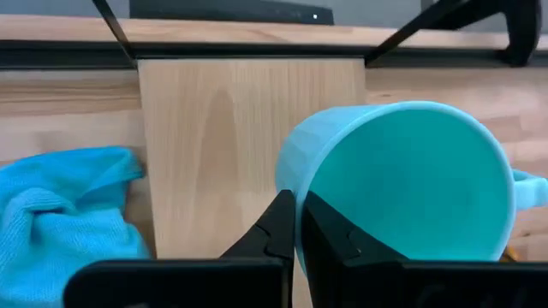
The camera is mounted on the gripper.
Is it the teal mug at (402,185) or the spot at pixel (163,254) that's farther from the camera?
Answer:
the spot at pixel (163,254)
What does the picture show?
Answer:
A black gripper is at a tilted light blue mug with a teal inside, above a light wooden surface with a bright blue cloth on the left.
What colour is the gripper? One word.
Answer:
Black
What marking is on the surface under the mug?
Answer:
It has a pale, natural wood grain.
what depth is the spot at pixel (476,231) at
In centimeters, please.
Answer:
~11.7 cm
